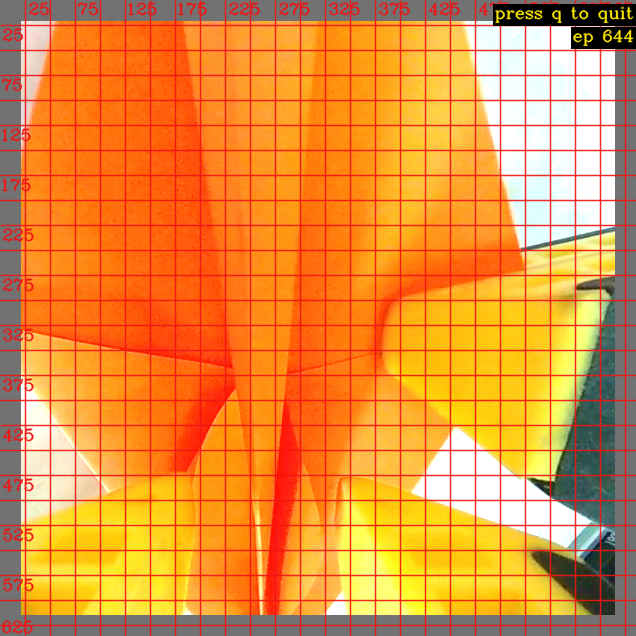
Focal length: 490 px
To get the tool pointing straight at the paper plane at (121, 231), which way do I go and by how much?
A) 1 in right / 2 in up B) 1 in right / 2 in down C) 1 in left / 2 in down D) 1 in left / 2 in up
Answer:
D
